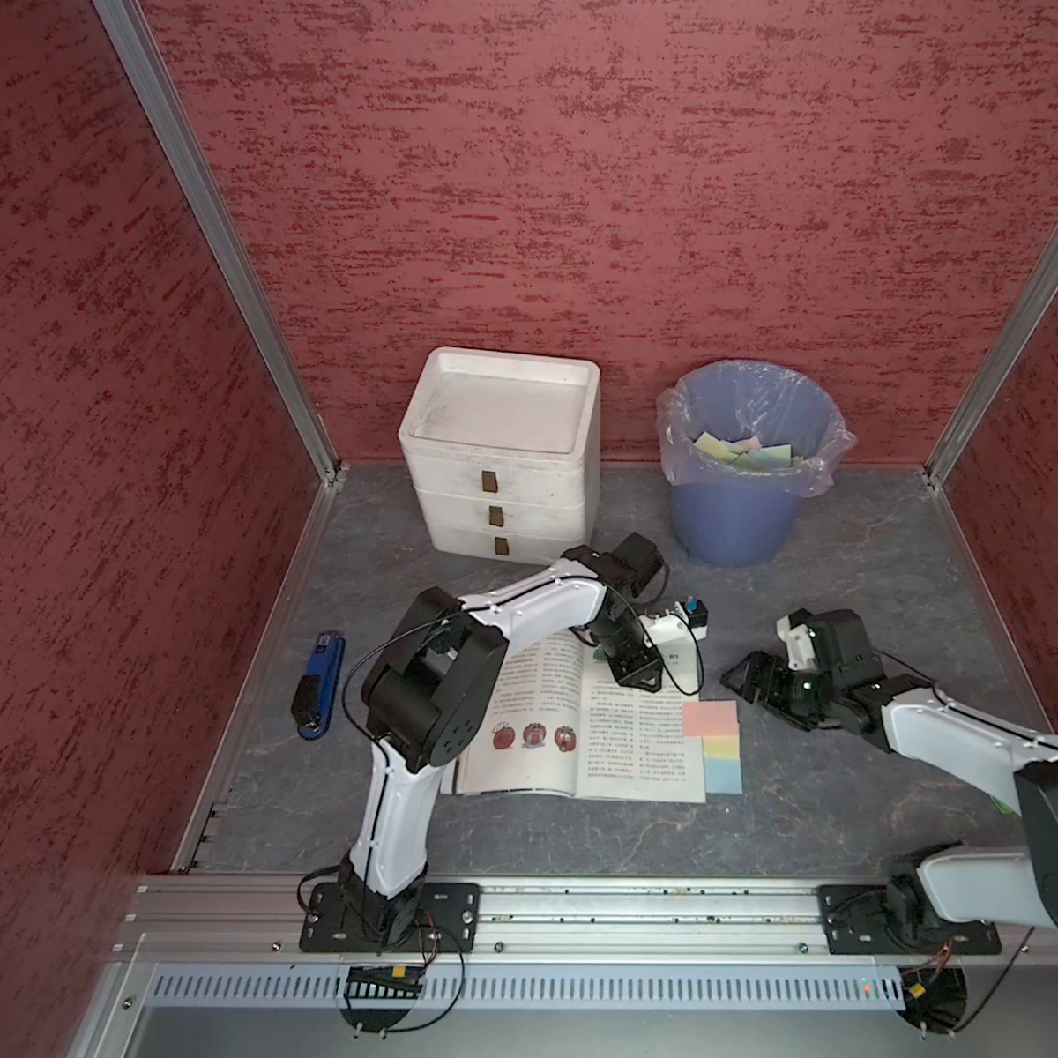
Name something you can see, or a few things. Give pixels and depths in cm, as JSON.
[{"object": "clear plastic bin liner", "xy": [733, 422], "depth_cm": 106.3}, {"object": "left connector board", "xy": [361, 982], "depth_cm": 73.6}, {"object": "blue trash bin", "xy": [734, 517], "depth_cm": 98.3}, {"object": "discarded sticky notes pile", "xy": [747, 450], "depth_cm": 106.1}]
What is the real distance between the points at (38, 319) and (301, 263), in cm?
38.8
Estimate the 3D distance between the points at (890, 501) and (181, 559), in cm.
114.2
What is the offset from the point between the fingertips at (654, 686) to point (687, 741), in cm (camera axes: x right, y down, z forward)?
4.3, 7.1, -2.3
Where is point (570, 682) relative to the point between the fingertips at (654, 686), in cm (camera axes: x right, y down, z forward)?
-11.9, -0.5, 0.1
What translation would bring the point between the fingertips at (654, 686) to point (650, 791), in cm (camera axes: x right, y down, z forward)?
-1.0, 12.7, -5.5
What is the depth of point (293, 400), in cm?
111.9
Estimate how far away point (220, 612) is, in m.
0.934
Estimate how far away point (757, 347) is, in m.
1.064
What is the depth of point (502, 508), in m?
0.985
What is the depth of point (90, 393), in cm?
69.6
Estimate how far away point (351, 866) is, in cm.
64.6
